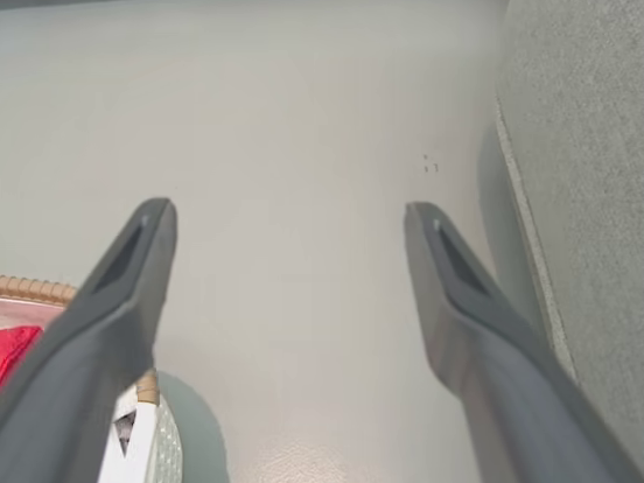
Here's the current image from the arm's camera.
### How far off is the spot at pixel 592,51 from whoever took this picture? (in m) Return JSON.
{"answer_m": 0.249}

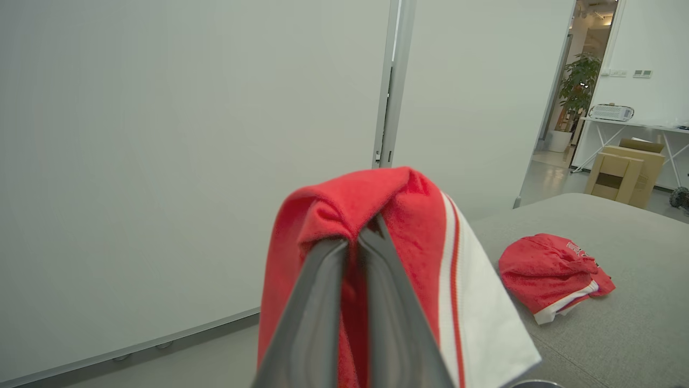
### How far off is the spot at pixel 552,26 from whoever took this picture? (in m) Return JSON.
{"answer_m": 1.053}

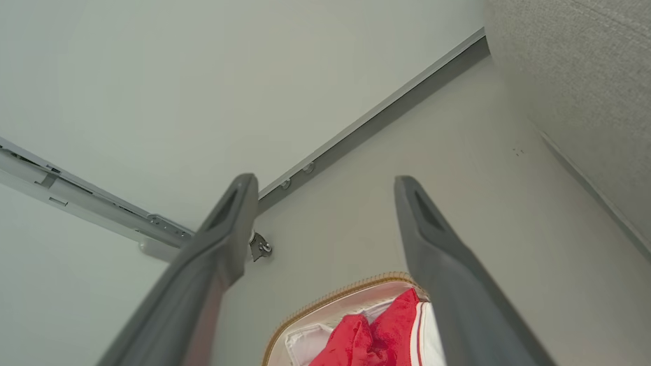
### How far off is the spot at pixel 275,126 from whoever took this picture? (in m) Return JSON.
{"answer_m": 0.778}

